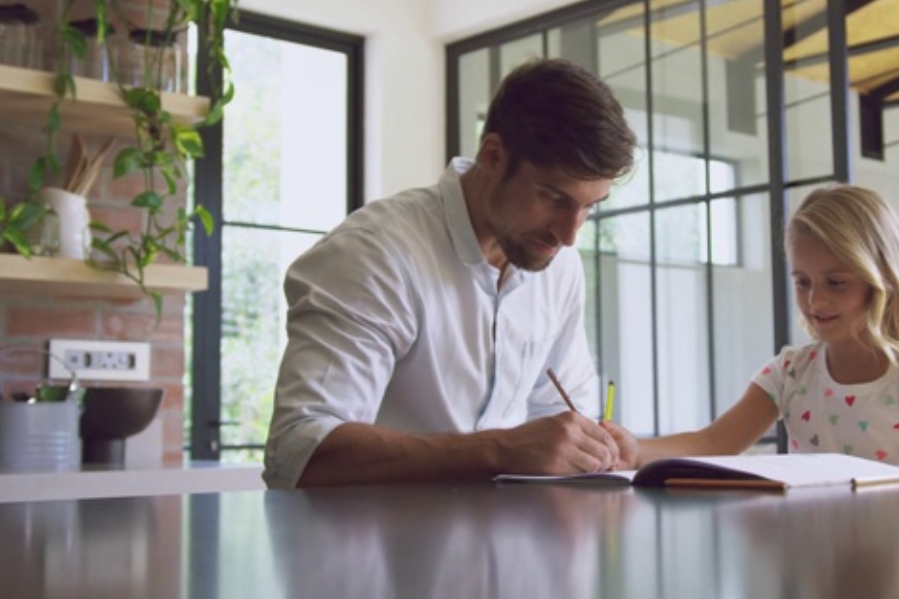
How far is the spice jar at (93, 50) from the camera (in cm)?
300.0
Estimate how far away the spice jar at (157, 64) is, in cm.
306.6
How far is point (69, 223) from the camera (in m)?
2.94
